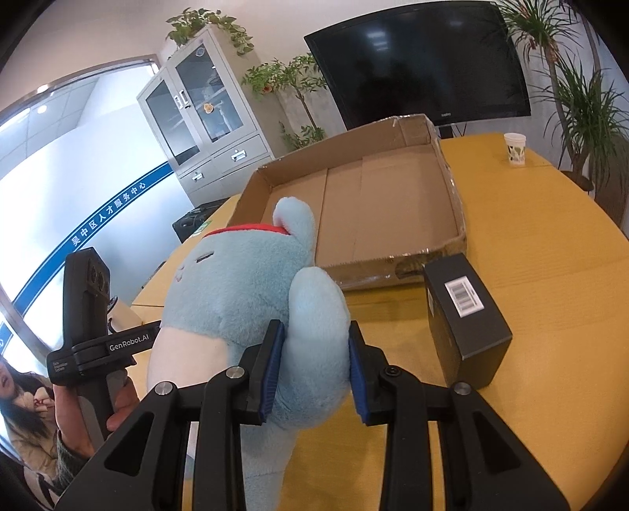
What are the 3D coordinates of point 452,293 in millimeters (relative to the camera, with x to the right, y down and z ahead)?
(108, 26, 161)

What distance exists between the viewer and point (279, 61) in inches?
40.06

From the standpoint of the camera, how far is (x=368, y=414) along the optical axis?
0.205ft

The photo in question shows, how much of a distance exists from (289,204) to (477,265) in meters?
0.258

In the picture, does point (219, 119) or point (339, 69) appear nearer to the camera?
point (339, 69)

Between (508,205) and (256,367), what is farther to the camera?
(508,205)

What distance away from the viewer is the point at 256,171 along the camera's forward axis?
1.877 feet

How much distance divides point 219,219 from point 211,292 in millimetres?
915

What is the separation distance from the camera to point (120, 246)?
122.1 cm

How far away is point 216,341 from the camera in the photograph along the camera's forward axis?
0.336 feet

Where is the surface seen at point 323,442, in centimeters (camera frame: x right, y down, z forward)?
(1.1, 17.0, 17.7)

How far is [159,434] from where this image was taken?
0.043 m

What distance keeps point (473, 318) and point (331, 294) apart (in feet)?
0.350

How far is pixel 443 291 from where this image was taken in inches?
6.57

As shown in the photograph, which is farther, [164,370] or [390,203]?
[390,203]

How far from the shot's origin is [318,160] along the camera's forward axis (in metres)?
0.516

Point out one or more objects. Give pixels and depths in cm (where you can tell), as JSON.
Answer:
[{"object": "plush toy", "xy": [244, 279], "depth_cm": 11.9}, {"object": "cardboard box", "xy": [374, 204], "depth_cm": 38.1}, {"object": "paper cup", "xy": [515, 149]}, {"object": "black carton", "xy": [464, 318], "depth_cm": 14.0}]

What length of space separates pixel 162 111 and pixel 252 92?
2.341 ft
